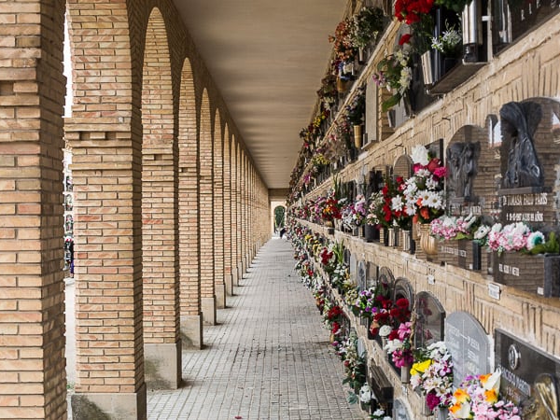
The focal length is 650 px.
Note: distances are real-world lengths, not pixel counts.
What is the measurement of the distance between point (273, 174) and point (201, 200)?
34.3 m

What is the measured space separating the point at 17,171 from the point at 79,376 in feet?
11.2

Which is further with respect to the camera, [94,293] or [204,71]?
[204,71]

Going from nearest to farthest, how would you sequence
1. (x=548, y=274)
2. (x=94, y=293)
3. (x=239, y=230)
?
(x=548, y=274)
(x=94, y=293)
(x=239, y=230)

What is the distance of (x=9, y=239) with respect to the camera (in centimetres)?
470

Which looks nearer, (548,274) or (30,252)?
(548,274)

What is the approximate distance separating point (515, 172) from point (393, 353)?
2.83 meters

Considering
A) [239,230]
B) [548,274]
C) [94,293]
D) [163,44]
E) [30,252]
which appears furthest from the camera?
[239,230]

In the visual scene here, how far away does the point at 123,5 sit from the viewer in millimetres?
7019

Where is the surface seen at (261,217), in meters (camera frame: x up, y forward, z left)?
(-0.60, 49.72, 1.38)

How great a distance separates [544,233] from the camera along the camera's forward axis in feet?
8.23

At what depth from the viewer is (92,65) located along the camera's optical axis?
7.35 metres

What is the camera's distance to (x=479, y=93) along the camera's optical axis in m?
3.50

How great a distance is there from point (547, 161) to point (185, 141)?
10226mm

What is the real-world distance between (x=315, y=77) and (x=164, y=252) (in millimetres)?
6807

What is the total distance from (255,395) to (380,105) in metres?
4.75

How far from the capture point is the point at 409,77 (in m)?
4.94

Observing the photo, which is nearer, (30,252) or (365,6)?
(30,252)

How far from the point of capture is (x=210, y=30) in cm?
1114

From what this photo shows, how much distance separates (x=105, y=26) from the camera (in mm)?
7180

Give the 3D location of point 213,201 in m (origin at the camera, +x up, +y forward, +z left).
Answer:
(0.22, 15.93, 1.62)

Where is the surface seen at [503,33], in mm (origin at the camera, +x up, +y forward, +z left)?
(816, 3000, -1031)

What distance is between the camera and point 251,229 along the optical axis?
116 ft
